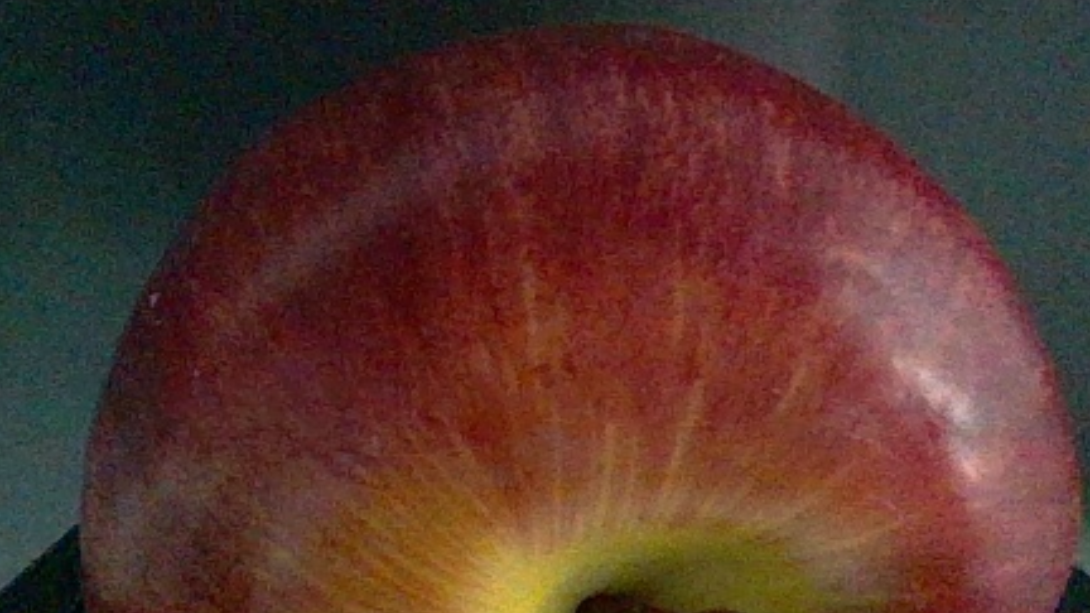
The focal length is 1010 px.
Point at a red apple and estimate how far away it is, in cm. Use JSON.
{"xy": [576, 483], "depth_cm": 6.3}
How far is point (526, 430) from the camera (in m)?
0.062
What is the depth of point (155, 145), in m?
0.173
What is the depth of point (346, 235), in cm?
6.3
